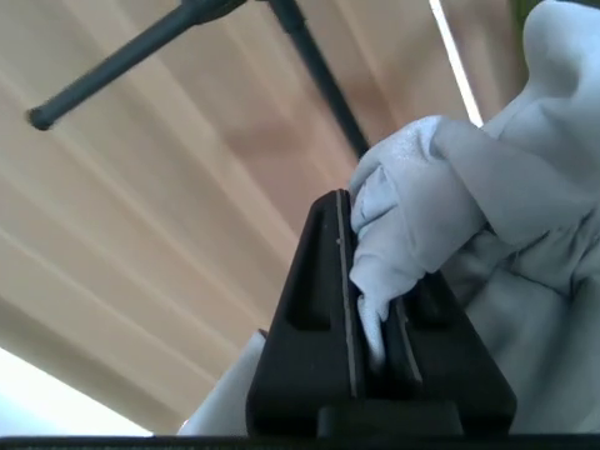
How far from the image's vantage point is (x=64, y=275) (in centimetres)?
99.8

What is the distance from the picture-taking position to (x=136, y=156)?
72.1 cm

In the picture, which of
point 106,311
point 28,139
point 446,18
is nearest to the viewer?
point 446,18

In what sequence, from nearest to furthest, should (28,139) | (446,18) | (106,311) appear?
(446,18), (28,139), (106,311)

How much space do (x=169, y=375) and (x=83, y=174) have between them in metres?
0.80

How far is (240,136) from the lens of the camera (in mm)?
666

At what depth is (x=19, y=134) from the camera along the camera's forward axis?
0.72 m

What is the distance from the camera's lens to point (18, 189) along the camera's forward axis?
2.684 ft

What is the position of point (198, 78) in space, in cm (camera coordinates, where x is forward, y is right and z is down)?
(60.5, -14.9, -21.7)

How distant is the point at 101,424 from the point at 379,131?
4.856ft

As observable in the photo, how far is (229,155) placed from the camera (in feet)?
2.26

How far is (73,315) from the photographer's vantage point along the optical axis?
112.8cm

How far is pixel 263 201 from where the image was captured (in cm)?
75.0

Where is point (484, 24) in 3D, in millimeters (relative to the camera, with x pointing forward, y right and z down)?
(499, 238, -258)

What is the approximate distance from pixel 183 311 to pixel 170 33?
0.76 m

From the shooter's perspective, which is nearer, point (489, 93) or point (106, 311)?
point (489, 93)

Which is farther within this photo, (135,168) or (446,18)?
(135,168)

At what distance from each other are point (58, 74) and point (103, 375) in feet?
3.57

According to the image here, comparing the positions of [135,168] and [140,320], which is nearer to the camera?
[135,168]

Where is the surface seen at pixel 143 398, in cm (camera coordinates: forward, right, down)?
(147.5, -56.0, 62.4)

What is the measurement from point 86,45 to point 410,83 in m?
0.47

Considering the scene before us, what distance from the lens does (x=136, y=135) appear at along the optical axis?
689mm

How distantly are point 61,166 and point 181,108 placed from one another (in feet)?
0.94
